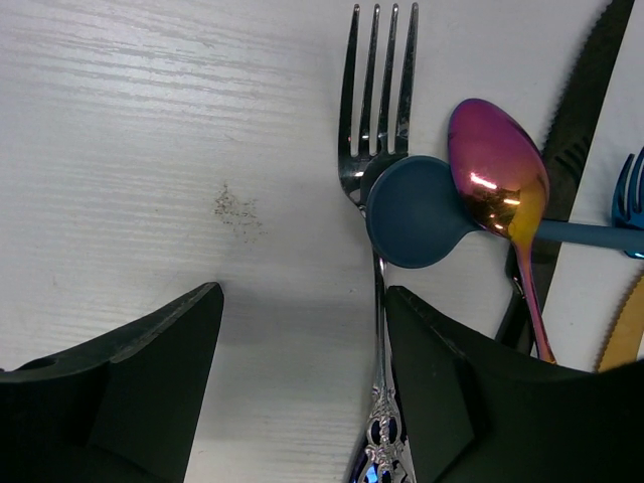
hand lateral shift for the gold knife (inches; count right as positive):
5.4
the silver fork @ column 383, row 458 left-right relation to gripper:
right
